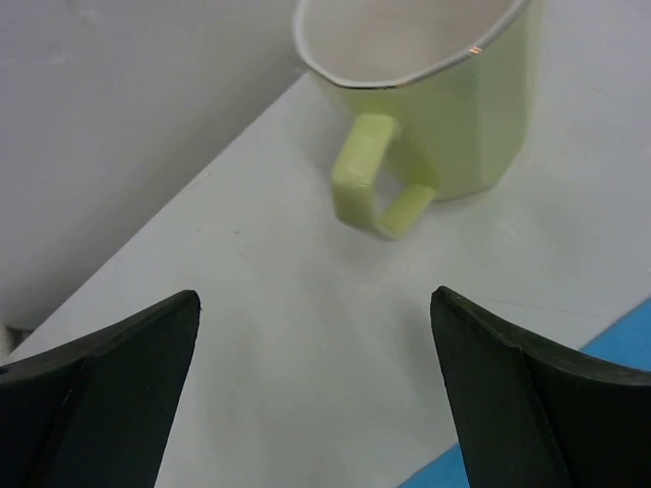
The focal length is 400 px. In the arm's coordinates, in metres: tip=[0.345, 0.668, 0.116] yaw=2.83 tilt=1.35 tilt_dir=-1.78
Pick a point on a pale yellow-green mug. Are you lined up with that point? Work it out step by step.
Pale yellow-green mug: at (432, 75)
Going straight down, the gripper lands at: (376, 340)
Offset right in the picture ≈ 0.058 m
Offset up in the picture ≈ 0.048 m
Picture right, in the arm's axes = (cos(yaw), sin(yaw)) = (cos(2.83), sin(2.83)) = (-0.952, 0.307)
Picture up, in the arm's axes = (-sin(yaw), cos(yaw)) = (-0.307, -0.952)
Move = offset right * picture right + offset up * picture up = 0.058 * (-0.952, 0.307) + 0.048 * (-0.307, -0.952) = (-0.070, -0.028) m
Goal = tip + move = (0.345, 0.668) + (-0.070, -0.028) = (0.275, 0.640) m
Length of the move = sqrt((-0.070)^2 + (-0.028)^2) = 0.075 m
Lined up (within 0.02 m)? 0.075 >= 0.02, so no
